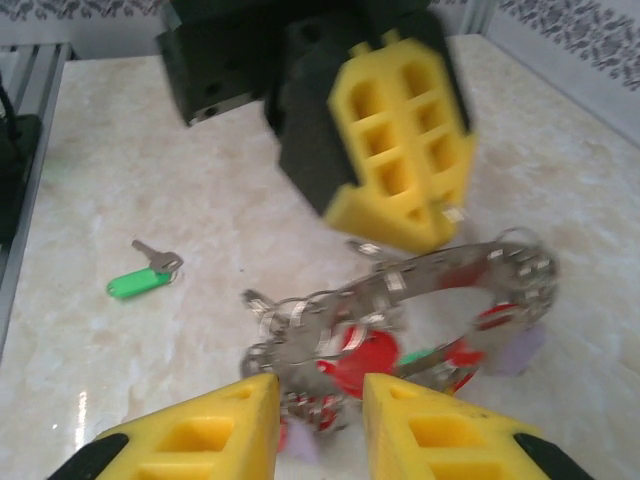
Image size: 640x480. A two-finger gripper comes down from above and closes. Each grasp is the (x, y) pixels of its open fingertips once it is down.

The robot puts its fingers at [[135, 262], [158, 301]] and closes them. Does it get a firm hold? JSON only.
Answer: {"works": true}

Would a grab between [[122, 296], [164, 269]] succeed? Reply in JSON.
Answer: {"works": false, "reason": "finger_hits_object"}

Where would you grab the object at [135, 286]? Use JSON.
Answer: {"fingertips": [[128, 268], [145, 304]]}

